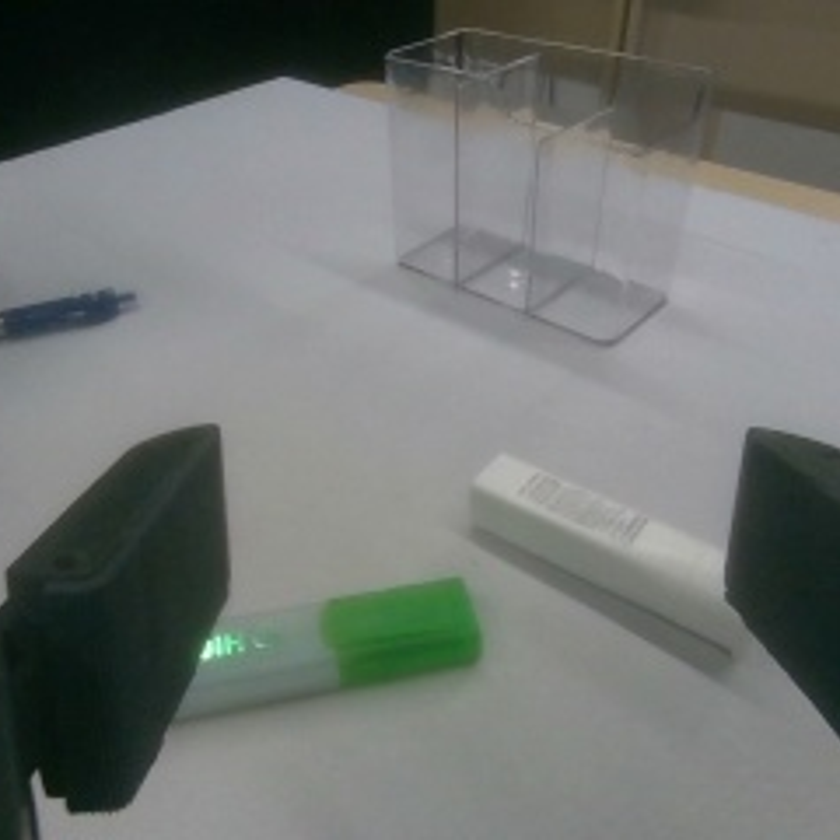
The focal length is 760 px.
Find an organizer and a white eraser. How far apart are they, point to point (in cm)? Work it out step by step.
Organizer: at (547, 131), depth ≈ 29.3 cm
White eraser: at (603, 540), depth ≈ 21.6 cm
Difference in the image plane ≈ 14.6 cm
Depth difference = 29.3 - 21.6 = 7.7 cm
Total distance = √(difference in the image plane² + depth difference²) = √(14.6² + 7.7²) = 16.5 cm
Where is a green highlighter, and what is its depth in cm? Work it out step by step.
Position in the image: (390, 635)
Edges: (315, 605), (331, 691)
Span in the image = √((331 - 315)² + (691 - 605)²) = 87 px
Physical span ≈ 2.3 cm
Distance = focal length × physical span / span in the image = 760 × 2.3 / 87 = 20.1 cm
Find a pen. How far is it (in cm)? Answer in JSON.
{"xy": [82, 309], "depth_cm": 35.1}
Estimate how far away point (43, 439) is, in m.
0.291
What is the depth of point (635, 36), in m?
1.633
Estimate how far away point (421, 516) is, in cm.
25.5
